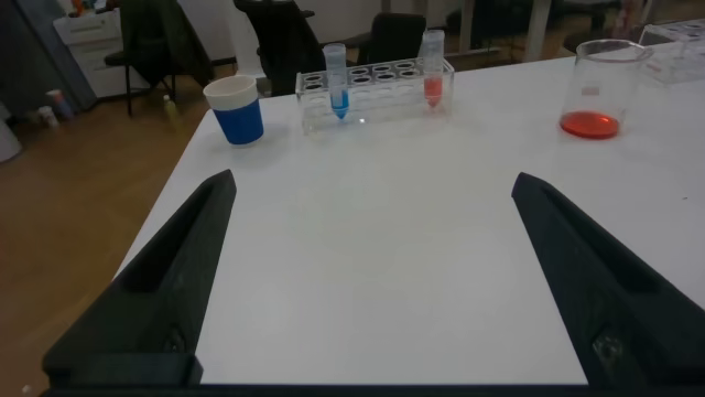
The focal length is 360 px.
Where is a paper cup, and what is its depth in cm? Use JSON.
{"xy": [231, 92], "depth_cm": 54.5}
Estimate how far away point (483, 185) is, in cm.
42.3
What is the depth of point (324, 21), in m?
3.206
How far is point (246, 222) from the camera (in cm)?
42.1
